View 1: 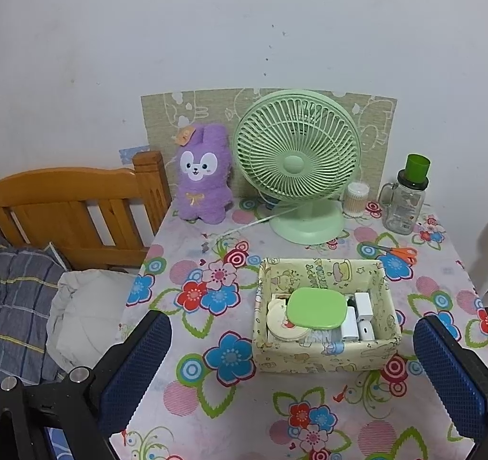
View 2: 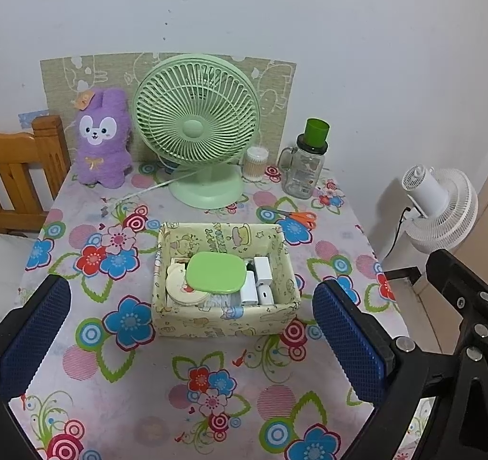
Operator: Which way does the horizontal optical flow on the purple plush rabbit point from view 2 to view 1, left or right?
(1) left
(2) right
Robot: (2)
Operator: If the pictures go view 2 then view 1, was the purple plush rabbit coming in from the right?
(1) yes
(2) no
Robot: (2)
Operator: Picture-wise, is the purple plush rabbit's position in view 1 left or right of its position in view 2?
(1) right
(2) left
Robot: (1)
